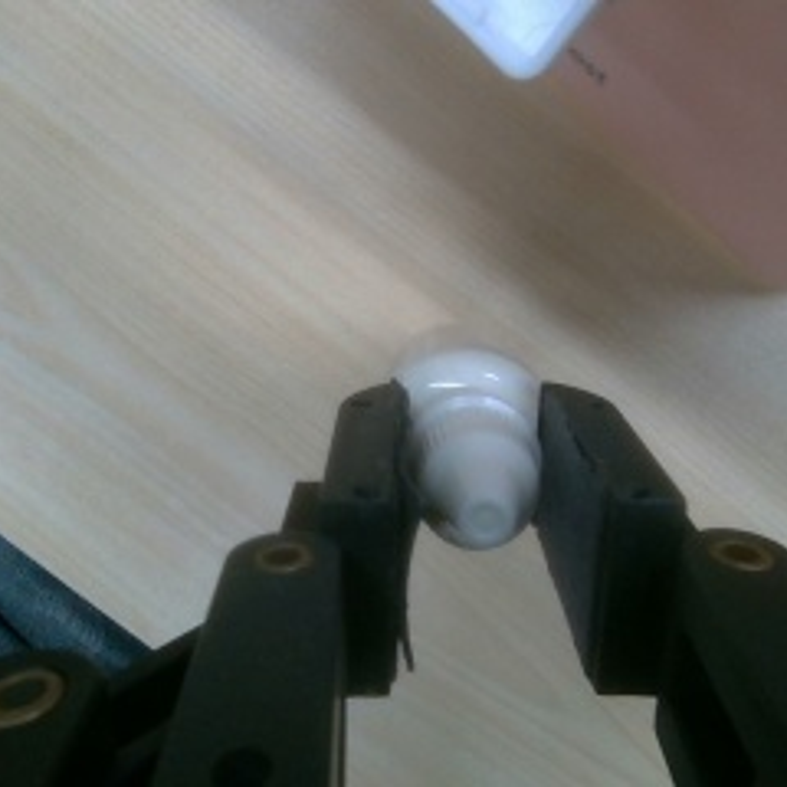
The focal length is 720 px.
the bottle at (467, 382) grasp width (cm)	1.8
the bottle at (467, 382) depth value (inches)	4.4
